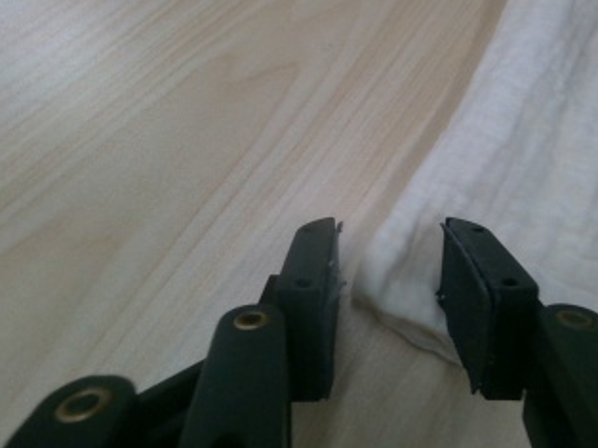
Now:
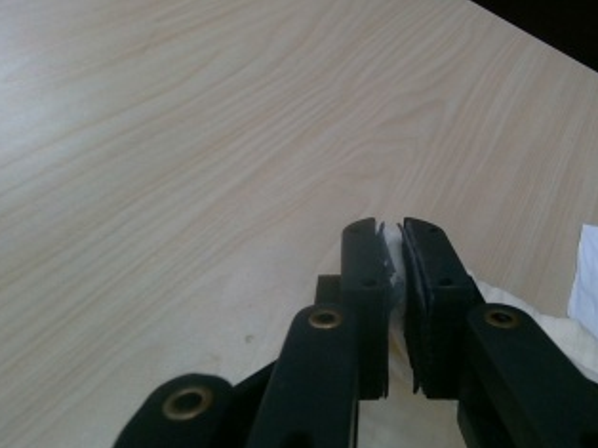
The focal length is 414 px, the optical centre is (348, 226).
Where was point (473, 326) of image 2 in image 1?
on the gripper
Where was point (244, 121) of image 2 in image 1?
out of view
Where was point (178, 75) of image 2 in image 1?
out of view
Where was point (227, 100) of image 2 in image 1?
out of view
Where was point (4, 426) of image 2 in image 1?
[89, 120]
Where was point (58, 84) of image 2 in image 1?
out of view
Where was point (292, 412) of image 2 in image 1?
on the gripper
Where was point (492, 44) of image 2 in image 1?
out of view
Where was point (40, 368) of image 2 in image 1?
[113, 75]
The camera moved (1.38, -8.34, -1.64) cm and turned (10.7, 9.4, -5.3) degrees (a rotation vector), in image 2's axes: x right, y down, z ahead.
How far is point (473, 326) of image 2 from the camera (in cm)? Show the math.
Match in image 1: it moves with the camera, so can't triangulate
Depth ≈ 6.9 cm
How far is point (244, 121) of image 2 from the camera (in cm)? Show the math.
Match in image 1: out of view, so can't triangulate
Depth ≈ 24.1 cm
